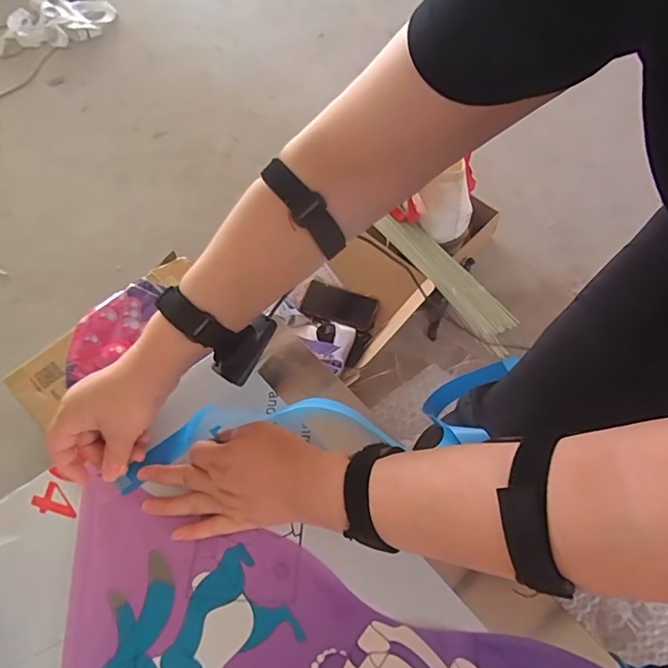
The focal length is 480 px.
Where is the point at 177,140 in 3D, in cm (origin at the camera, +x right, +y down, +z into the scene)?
(-42.8, -53.0, 131.5)

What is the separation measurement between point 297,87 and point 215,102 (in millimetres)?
244

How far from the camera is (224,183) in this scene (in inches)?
49.49

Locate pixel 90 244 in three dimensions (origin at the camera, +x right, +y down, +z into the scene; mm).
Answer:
(-571, -209, 1129)

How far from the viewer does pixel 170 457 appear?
44.6 centimetres

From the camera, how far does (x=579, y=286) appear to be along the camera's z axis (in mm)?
1070

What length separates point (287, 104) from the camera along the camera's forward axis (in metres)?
1.378

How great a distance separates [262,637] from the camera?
0.380m

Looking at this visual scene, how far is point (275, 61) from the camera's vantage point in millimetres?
1465

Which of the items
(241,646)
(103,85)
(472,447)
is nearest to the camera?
(472,447)

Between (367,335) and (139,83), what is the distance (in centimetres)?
105.8

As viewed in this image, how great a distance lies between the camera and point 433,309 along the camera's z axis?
105.3cm

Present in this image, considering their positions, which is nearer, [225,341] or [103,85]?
[225,341]

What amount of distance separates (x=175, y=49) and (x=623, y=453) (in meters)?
1.717

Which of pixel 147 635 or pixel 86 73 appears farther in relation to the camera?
pixel 86 73

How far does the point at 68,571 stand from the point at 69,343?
567 mm

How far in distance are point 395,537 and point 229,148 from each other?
1232 mm

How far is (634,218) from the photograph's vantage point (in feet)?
3.798

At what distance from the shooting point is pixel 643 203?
1.164m

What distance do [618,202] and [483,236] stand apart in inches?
14.07

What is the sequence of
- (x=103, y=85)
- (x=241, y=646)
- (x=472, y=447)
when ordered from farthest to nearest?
(x=103, y=85)
(x=241, y=646)
(x=472, y=447)

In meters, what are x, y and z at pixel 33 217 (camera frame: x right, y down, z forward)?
(-0.712, -0.275, 1.140)

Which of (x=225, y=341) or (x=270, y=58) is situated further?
(x=270, y=58)
